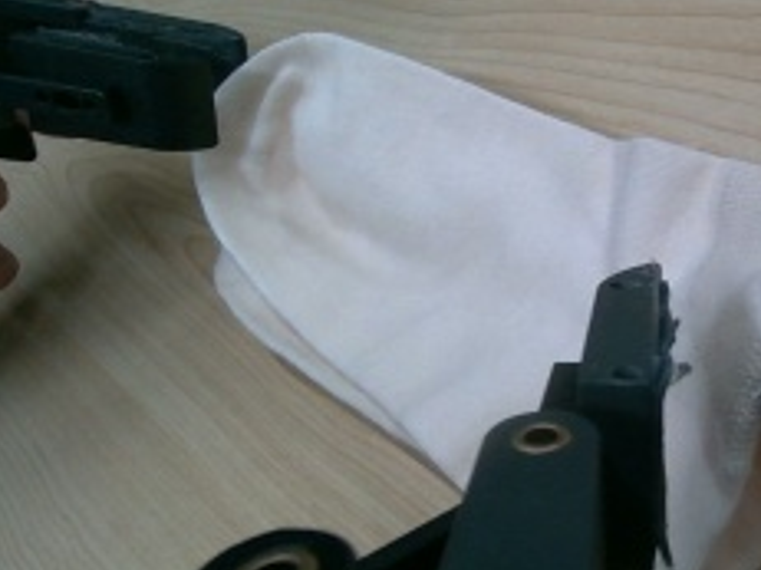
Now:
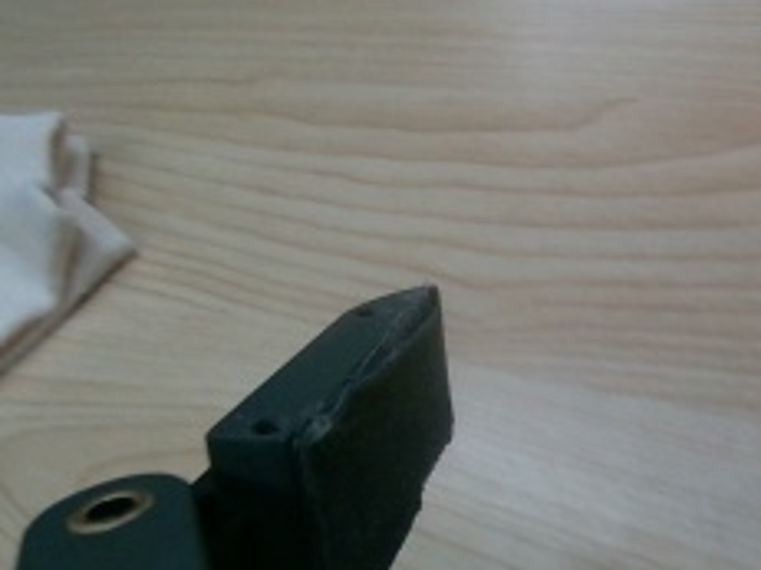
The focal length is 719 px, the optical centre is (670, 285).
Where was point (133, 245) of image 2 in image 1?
out of view
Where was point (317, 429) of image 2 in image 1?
on the gripper
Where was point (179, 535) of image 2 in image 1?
on the gripper
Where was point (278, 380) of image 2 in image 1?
on the gripper
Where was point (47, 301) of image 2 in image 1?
out of view
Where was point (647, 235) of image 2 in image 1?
out of view
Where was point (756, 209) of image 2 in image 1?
out of view
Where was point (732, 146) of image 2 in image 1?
out of view
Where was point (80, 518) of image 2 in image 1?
on the gripper
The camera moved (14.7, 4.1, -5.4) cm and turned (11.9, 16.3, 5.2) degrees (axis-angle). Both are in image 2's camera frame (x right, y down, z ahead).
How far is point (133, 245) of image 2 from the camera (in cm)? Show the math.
In image 1: out of view, so can't triangulate
Depth by eye ≈ 19.3 cm
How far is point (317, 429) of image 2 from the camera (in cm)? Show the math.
In image 1: it moves with the camera, so can't triangulate
Depth by eye ≈ 6.4 cm
